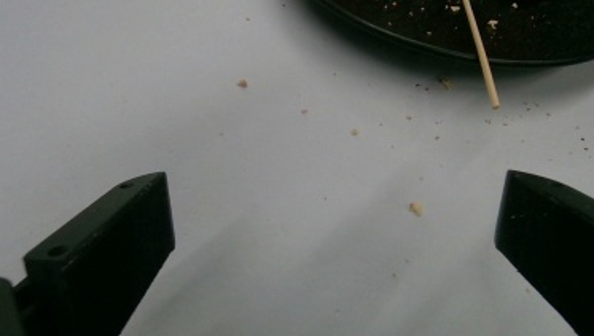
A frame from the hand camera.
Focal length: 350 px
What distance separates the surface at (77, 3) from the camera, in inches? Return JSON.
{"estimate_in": 7.2}
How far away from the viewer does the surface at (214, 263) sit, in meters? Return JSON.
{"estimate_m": 0.118}
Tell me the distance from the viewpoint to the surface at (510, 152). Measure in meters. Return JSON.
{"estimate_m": 0.148}
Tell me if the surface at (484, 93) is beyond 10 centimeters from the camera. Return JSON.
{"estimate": true}
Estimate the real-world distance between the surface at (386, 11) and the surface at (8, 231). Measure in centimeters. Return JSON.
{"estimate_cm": 18.3}
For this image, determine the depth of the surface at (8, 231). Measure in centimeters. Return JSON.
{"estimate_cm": 12.0}
